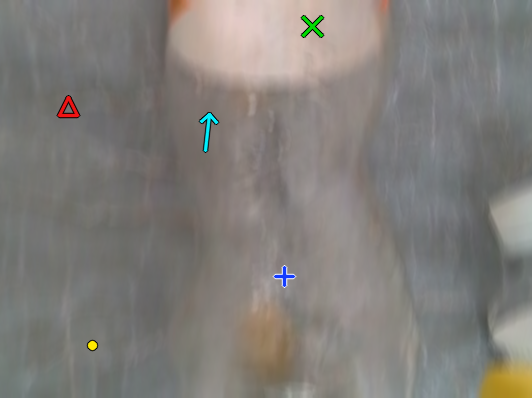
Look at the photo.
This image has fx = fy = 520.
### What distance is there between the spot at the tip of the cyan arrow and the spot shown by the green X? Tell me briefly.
About 3.6 centimeters, straight-line.

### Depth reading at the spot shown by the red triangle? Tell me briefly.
18.5 centimeters.

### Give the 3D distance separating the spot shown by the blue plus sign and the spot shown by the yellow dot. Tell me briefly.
Roughly 8.1 centimeters in a straight line.

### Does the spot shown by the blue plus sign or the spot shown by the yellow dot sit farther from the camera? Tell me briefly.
I think the spot shown by the yellow dot.

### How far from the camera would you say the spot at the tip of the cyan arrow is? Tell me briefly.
Looks like 14.3 centimeters.

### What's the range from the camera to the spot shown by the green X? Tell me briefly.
That's 13.8 centimeters.

